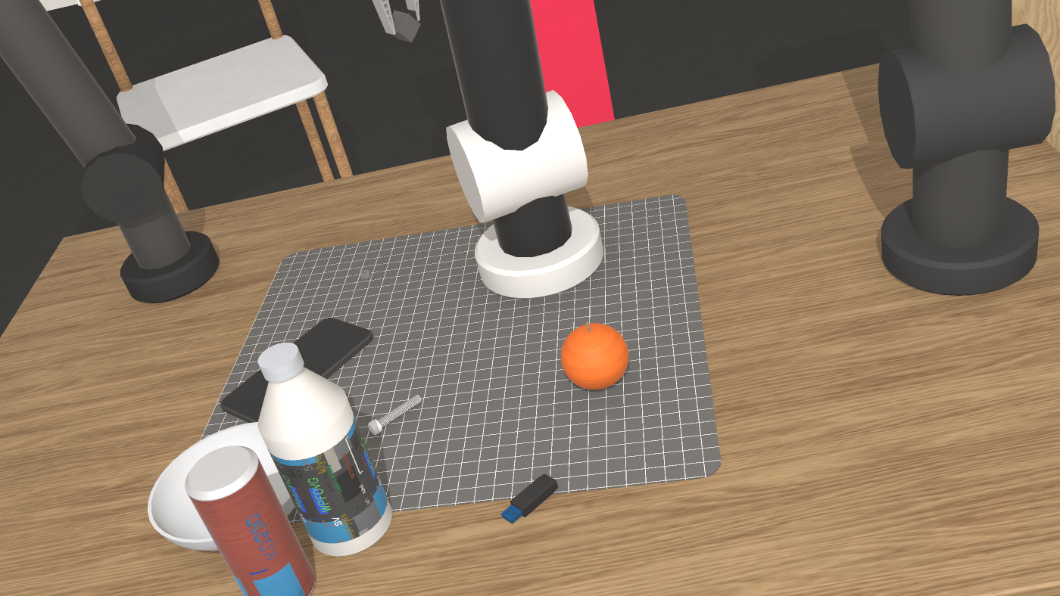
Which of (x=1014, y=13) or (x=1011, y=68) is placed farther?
(x=1014, y=13)

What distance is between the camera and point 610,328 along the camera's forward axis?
90.8 centimetres

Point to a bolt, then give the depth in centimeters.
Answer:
(394, 414), 94.0 centimeters

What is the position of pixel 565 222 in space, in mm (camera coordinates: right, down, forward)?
(37, -77, 1064)

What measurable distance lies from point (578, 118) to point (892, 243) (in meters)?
1.509

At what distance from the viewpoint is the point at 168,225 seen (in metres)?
1.199

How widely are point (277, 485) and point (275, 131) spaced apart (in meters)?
2.564

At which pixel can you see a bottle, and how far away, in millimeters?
[321,455], 764 millimeters

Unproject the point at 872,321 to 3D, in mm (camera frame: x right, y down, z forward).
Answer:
(304, 21, 922)

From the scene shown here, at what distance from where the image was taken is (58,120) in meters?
1.102

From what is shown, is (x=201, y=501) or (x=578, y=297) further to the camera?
(x=578, y=297)

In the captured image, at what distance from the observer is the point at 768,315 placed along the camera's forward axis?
960mm

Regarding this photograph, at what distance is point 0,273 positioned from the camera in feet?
9.429

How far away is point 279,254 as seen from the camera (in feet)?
4.110

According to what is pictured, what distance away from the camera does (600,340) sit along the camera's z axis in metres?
0.892

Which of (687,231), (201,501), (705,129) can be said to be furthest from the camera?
(705,129)

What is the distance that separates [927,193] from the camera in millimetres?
915

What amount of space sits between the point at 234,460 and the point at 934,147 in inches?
23.82

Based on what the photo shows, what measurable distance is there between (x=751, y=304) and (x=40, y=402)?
29.18 inches
